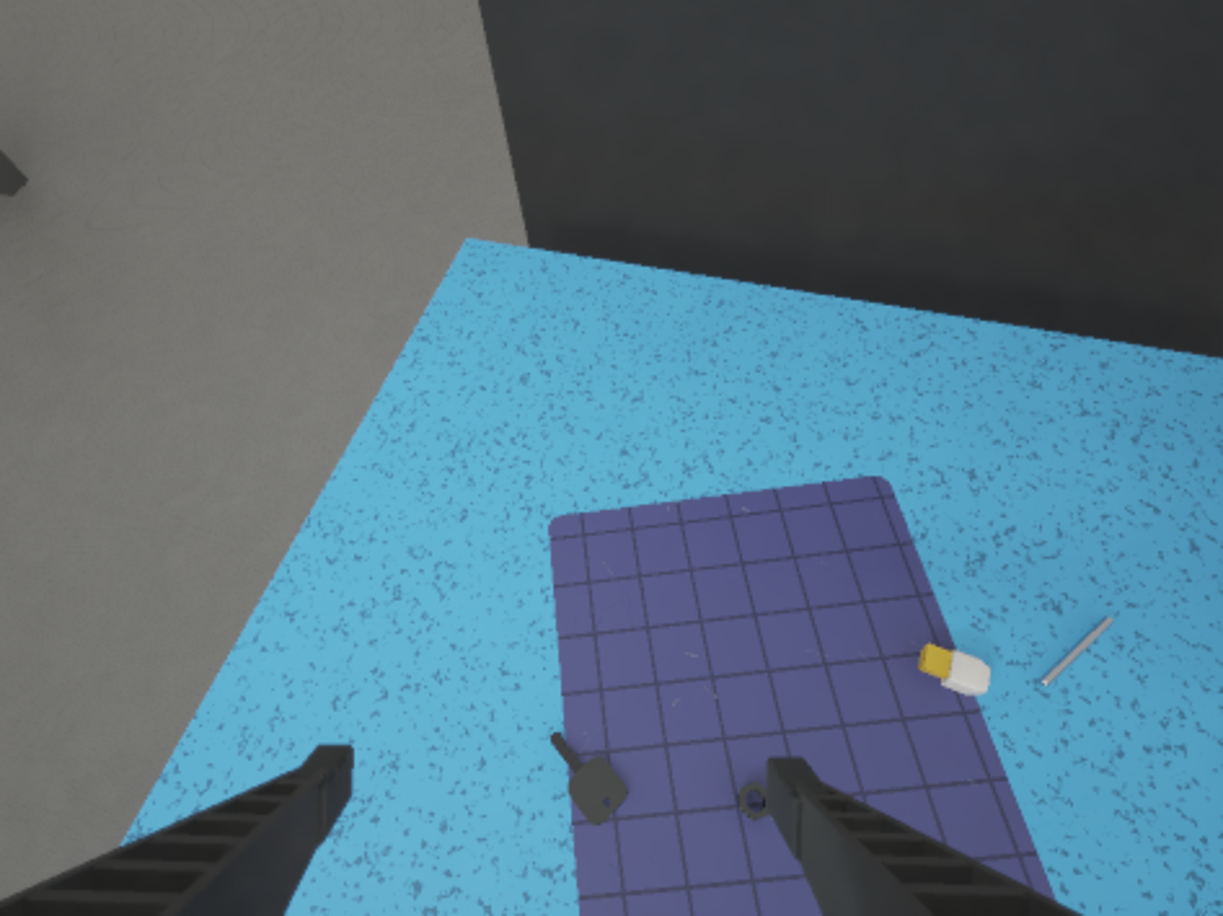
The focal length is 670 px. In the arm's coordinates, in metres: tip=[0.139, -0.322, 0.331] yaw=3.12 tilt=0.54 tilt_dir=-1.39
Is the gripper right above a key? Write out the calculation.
Key: at (590, 782)
Spot straight below the gripper: (621, 822)
Offset right in the picture ≈ -0.016 m
Offset up in the picture ≈ 0.019 m
Picture right, in the arm's axes = (cos(yaw), sin(yaw)) = (cos(3.12), sin(3.12)) = (-1.000, 0.022)
Picture up, in the arm's axes = (-sin(yaw), cos(yaw)) = (-0.022, -1.000)
Move = offset right · picture right + offset up · picture up = -0.016 · (-1.000, 0.022) + 0.019 · (-0.022, -1.000) = (0.016, -0.019) m
Target = tip + move = (0.139, -0.322) + (0.016, -0.019) = (0.155, -0.341) m
Distance to move = √(0.016² + (-0.019)²) = 0.025 m
Lined up (within 0.02 m)? 0.025 ≥ 0.02, so no
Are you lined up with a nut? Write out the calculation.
Nut: at (743, 803)
Spot straight below the gripper: (621, 822)
Offset right in the picture ≈ 0.065 m
Offset up in the picture ≈ 0.009 m
Picture right, in the arm's axes = (cos(yaw), sin(yaw)) = (cos(3.12), sin(3.12)) = (-1.000, 0.022)
Picture up, in the arm's axes = (-sin(yaw), cos(yaw)) = (-0.022, -1.000)
Move = offset right · picture right + offset up · picture up = 0.065 · (-1.000, 0.022) + 0.009 · (-0.022, -1.000) = (-0.065, -0.008) m
Target = tip + move = (0.139, -0.322) + (-0.065, -0.008) = (0.074, -0.330) m
Distance to move = √((-0.065)² + (-0.008)²) = 0.065 m
Lined up (within 0.02 m)? 0.065 ≥ 0.02, so no
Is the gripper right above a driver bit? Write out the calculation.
Driver bit: at (1076, 650)
Spot straight below the gripper: (621, 822)
Offset right in the picture ≈ 0.260 m
Offset up in the picture ≈ 0.089 m
Picture right, in the arm's axes = (cos(yaw), sin(yaw)) = (cos(3.12), sin(3.12)) = (-1.000, 0.022)
Picture up, in the arm's axes = (-sin(yaw), cos(yaw)) = (-0.022, -1.000)
Move = offset right · picture right + offset up · picture up = 0.260 · (-1.000, 0.022) + 0.089 · (-0.022, -1.000) = (-0.262, -0.083) m
Target = tip + move = (0.139, -0.322) + (-0.262, -0.083) = (-0.123, -0.405) m
Distance to move = √((-0.262)² + (-0.083)²) = 0.275 m
Lined up (within 0.02 m)? 0.275 ≥ 0.02, so no
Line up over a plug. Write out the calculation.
Plug: at (955, 668)
Spot straight below the gripper: (621, 822)
Offset right in the picture ≈ 0.187 m
Offset up in the picture ≈ 0.076 m
Picture right, in the arm's axes = (cos(yaw), sin(yaw)) = (cos(3.12), sin(3.12)) = (-1.000, 0.022)
Picture up, in the arm's axes = (-sin(yaw), cos(yaw)) = (-0.022, -1.000)
Move = offset right · picture right + offset up · picture up = 0.187 · (-1.000, 0.022) + 0.076 · (-0.022, -1.000) = (-0.189, -0.072) m
Target = tip + move = (0.139, -0.322) + (-0.189, -0.072) = (-0.050, -0.394) m
Distance to move = √((-0.189)² + (-0.072)²) = 0.202 m
Already lined up (within 0.02 m)? 0.202 ≥ 0.02, so no
